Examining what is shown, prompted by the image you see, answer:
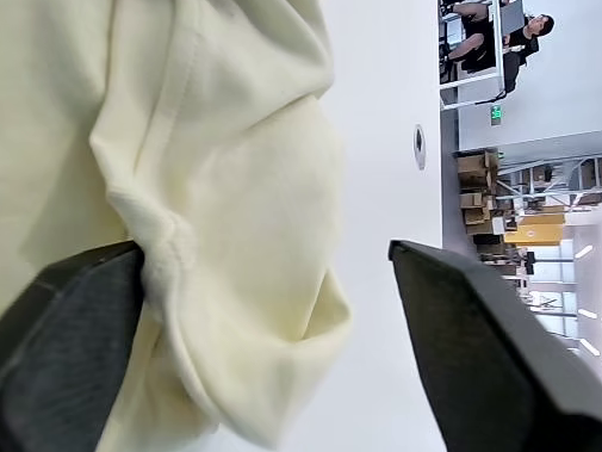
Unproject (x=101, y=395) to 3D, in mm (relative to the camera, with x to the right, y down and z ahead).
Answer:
(-40, 34, 71)

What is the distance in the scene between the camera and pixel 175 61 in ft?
0.341

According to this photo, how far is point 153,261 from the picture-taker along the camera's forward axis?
83 millimetres

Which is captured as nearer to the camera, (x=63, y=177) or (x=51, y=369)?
(x=51, y=369)

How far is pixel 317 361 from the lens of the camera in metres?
0.118

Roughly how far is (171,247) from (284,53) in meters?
0.090

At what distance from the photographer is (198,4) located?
0.109 metres

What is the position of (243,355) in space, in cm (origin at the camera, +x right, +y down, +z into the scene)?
(-1.7, 3.7, 10.3)

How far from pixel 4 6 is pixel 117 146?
0.132 ft

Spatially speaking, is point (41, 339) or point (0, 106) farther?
point (0, 106)

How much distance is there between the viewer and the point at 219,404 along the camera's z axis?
0.303 ft

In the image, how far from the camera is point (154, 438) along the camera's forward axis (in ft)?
0.313

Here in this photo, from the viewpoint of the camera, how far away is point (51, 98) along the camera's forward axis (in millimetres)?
90

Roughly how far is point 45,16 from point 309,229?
0.097 meters

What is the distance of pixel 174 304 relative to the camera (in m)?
0.085

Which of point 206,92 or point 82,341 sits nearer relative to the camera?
point 82,341

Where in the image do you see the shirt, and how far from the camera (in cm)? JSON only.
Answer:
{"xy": [73, 63], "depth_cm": 9.2}

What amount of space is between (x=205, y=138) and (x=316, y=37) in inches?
2.62
